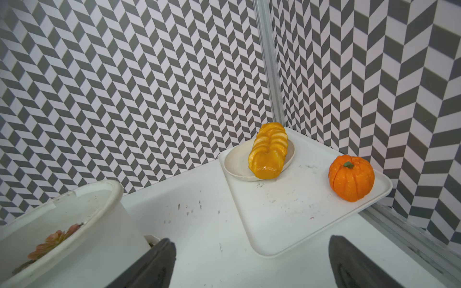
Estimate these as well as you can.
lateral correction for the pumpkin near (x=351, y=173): 18cm to the right
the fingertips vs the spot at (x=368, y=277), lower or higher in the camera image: higher
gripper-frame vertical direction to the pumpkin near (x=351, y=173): down
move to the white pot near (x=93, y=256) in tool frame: 16cm to the left, then 9cm down, then 4cm forward
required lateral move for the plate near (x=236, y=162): left
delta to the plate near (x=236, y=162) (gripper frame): 2cm to the left, then 17cm down, then 36cm forward
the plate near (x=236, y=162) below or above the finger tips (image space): above
